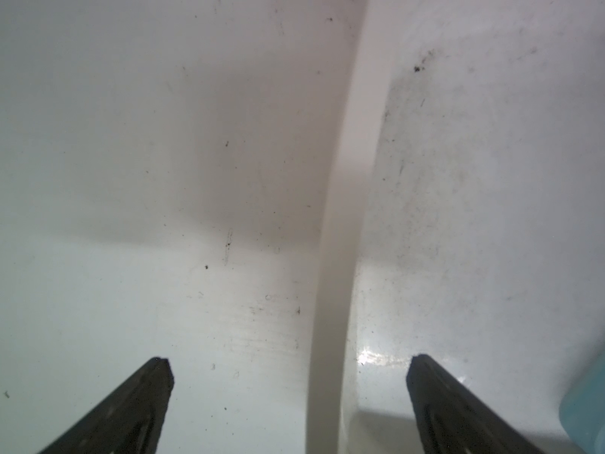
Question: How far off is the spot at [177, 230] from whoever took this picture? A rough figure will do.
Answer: roughly 5 inches

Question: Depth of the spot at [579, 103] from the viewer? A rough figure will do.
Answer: roughly 5 inches

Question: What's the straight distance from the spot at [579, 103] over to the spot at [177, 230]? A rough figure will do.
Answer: roughly 8 inches

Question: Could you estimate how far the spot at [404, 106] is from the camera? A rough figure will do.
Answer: roughly 5 inches

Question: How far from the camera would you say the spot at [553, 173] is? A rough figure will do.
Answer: roughly 5 inches

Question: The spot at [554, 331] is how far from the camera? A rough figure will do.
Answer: roughly 6 inches

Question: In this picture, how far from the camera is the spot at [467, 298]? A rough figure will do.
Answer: roughly 6 inches

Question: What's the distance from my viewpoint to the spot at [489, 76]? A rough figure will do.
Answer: roughly 5 inches

